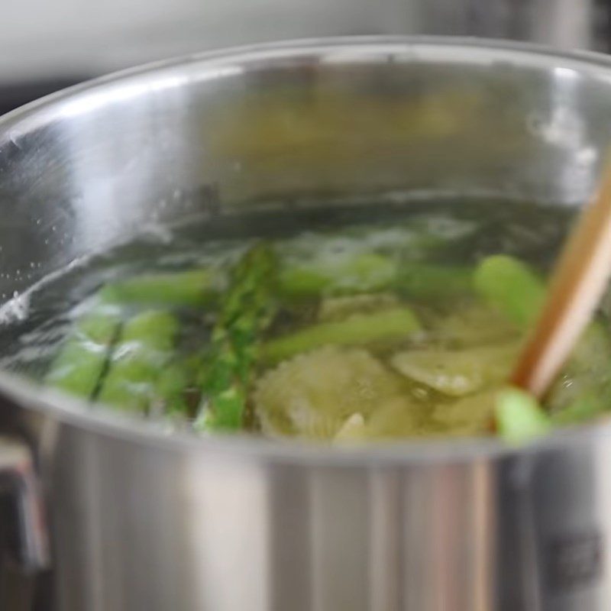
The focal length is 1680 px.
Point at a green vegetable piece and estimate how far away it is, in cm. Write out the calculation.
Pixel: (238, 339)
Edges: (214, 429), (263, 243)
Apparent size = sqrt((263 - 214)**2 + (429 - 243)**2) = 192 px
Actual size ~ 5.5 cm
Distance = focal length * actual size / apparent size = 1680 * 5.5 / 192 = 48.1 cm
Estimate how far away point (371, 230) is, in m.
0.526
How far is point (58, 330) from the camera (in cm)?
46.9
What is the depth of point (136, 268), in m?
0.501
